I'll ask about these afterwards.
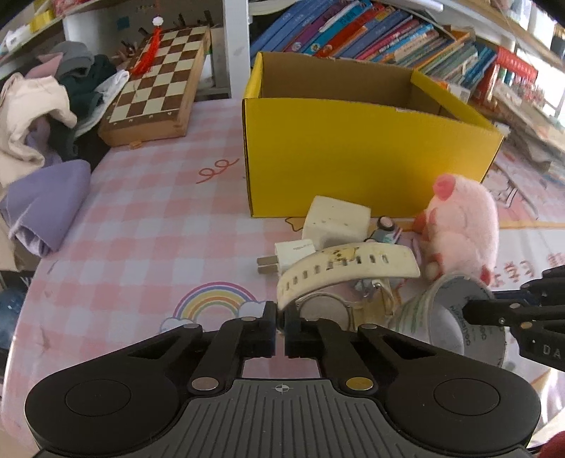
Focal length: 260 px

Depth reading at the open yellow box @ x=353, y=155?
7.6 inches
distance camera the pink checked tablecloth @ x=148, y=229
9.3 inches
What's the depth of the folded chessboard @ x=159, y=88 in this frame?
12.8 inches
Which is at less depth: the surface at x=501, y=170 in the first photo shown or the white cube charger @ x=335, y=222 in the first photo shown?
The white cube charger @ x=335, y=222 in the first photo shown
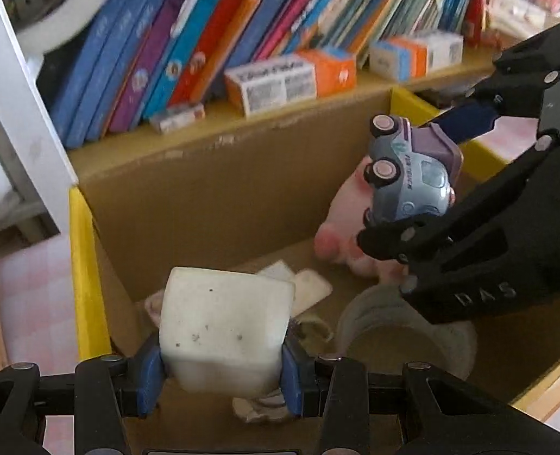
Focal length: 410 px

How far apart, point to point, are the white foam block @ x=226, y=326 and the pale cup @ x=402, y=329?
6.6 inches
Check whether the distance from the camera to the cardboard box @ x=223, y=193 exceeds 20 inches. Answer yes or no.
No
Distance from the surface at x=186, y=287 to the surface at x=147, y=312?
6.1 inches
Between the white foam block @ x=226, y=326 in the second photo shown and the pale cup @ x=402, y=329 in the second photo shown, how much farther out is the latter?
5.0 inches
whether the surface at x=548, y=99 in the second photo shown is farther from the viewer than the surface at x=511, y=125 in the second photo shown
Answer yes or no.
No
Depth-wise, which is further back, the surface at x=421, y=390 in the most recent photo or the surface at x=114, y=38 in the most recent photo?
The surface at x=114, y=38 in the most recent photo
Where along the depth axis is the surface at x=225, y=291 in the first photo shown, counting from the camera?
7.8 inches
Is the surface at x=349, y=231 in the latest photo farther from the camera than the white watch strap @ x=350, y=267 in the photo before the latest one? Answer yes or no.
Yes
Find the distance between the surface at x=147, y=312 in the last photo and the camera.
10.9 inches
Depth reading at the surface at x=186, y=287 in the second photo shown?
5.6 inches
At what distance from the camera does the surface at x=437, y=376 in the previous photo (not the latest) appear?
2.2 inches
